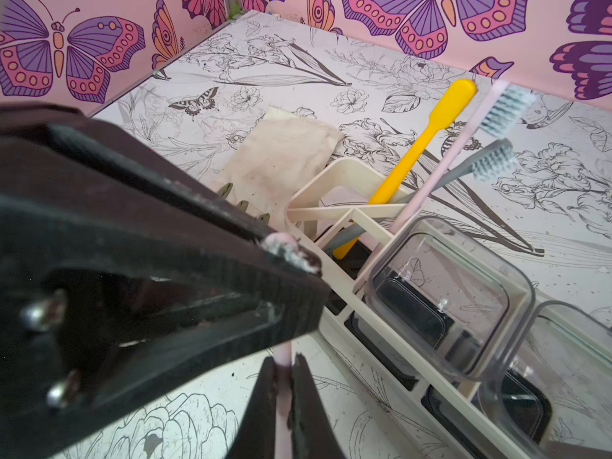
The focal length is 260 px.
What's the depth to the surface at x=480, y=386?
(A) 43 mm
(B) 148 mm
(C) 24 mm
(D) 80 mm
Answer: (B)
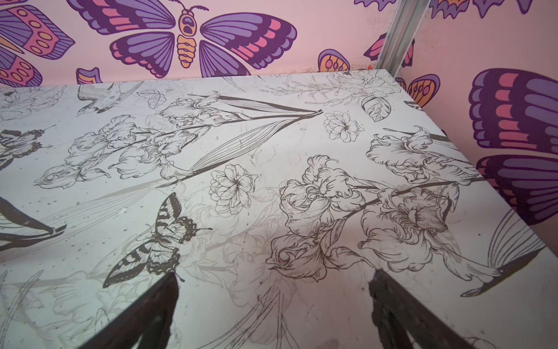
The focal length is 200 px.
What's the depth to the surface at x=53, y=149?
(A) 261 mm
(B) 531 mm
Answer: (A)
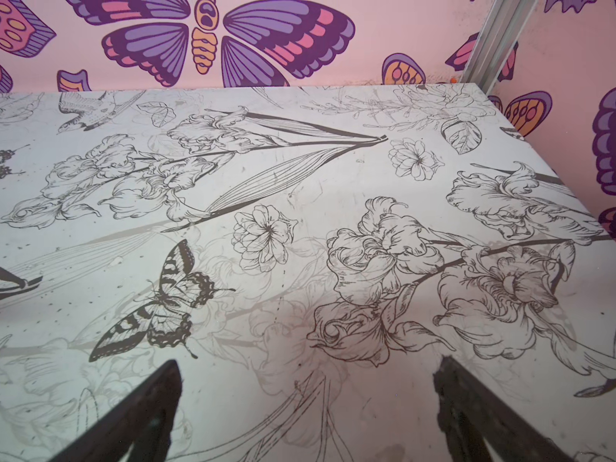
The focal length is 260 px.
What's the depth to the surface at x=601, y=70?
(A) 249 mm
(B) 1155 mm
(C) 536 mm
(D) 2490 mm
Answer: (A)
